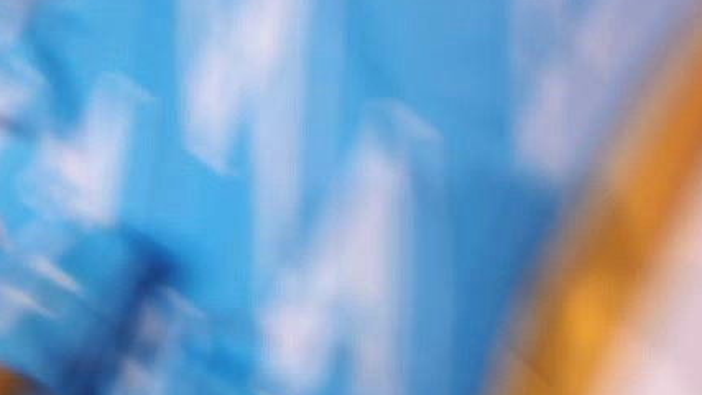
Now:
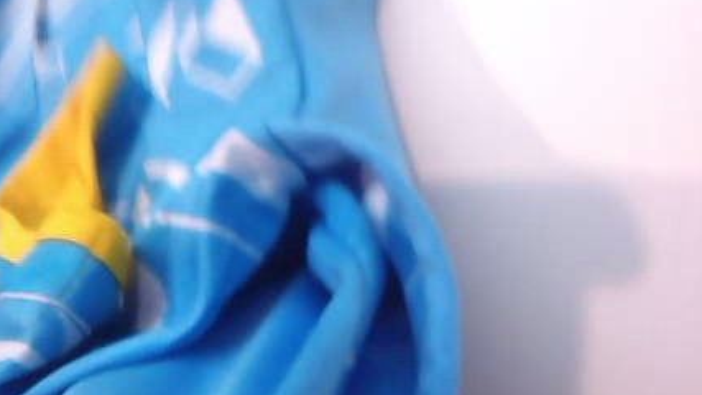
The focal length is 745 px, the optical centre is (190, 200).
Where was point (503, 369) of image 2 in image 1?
out of view
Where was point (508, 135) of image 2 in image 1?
out of view
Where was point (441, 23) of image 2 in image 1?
out of view
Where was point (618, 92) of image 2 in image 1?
out of view
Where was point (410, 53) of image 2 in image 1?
out of view
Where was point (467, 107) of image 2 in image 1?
out of view
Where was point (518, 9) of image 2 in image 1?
out of view
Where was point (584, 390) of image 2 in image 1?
out of view
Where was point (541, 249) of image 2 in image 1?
out of view
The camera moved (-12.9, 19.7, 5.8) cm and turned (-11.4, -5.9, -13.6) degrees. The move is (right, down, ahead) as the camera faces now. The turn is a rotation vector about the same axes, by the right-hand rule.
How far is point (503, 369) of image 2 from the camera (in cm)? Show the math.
Same point in image 1: out of view, so can't triangulate
Depth by eye ≈ 19.7 cm
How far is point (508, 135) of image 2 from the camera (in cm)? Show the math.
Same point in image 1: out of view, so can't triangulate
Depth by eye ≈ 20.8 cm
